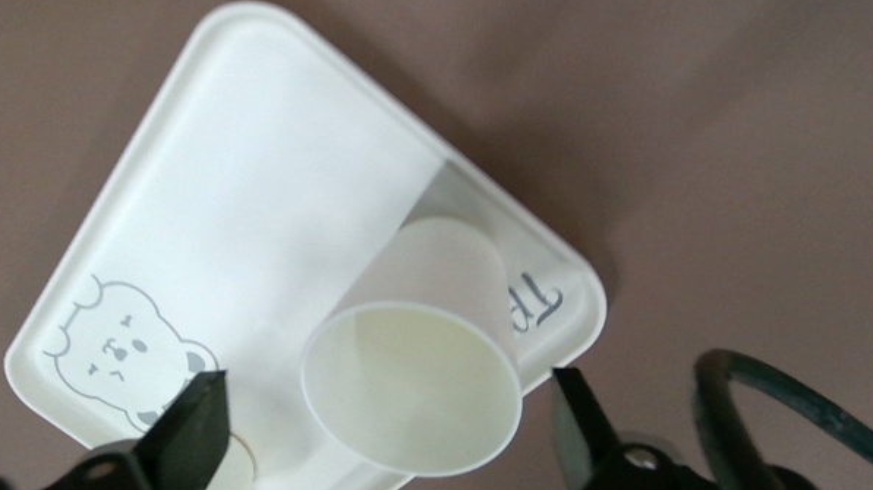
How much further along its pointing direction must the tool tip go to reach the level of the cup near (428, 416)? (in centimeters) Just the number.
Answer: 4.0
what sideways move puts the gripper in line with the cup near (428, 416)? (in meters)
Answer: right 0.012
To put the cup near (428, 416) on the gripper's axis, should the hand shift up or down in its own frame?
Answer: down
